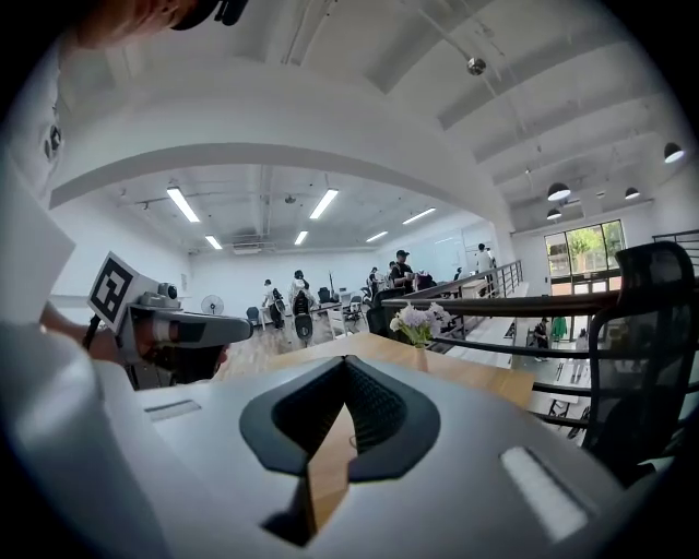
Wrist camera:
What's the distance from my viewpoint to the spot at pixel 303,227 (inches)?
220.2 in
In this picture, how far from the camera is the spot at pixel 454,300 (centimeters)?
78.7 cm
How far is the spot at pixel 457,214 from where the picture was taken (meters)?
4.568 m
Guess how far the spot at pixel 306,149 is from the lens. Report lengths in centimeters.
96.3 cm
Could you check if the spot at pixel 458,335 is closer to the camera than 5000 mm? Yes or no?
yes
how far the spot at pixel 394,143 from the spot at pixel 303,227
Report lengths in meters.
4.691 m
